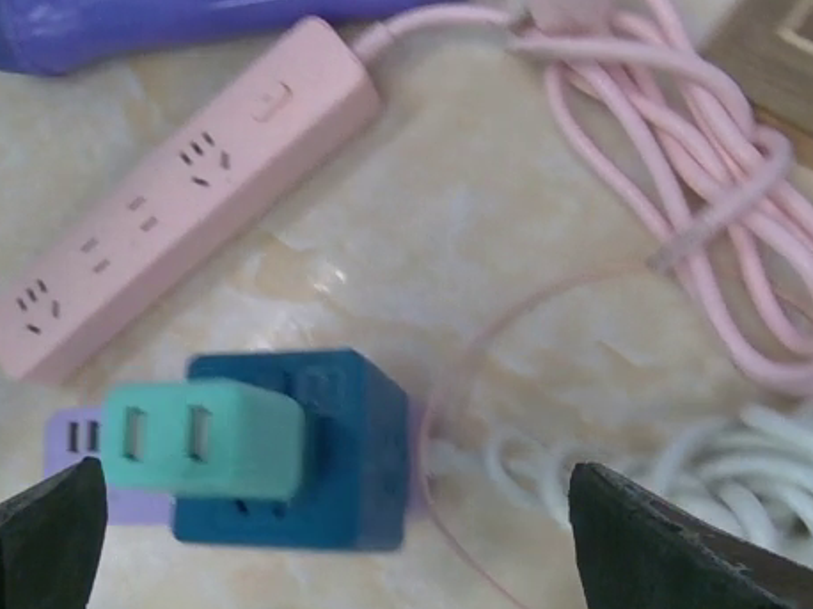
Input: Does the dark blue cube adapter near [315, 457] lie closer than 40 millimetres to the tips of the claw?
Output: nope
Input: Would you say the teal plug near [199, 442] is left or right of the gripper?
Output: left
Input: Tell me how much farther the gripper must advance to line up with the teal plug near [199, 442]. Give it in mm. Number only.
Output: 25
